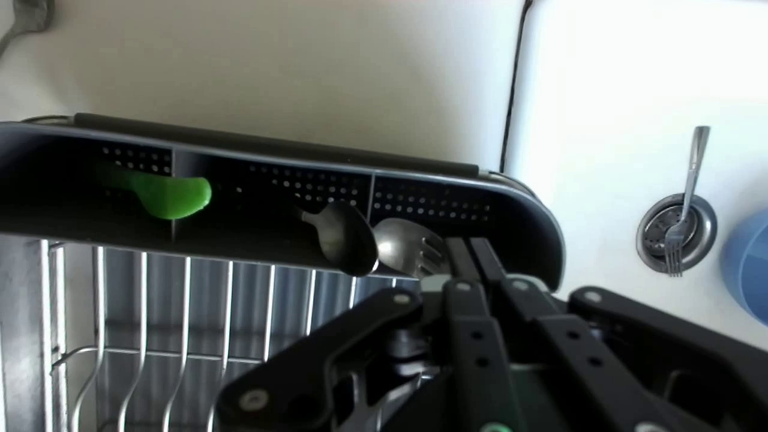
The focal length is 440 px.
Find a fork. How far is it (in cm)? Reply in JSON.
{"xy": [675, 233], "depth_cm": 60.3}
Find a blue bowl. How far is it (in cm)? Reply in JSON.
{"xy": [745, 249], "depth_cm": 55.0}
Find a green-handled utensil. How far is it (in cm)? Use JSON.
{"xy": [174, 197], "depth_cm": 20.6}
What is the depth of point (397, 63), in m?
0.348
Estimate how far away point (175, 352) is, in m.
0.342
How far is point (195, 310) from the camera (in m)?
0.340
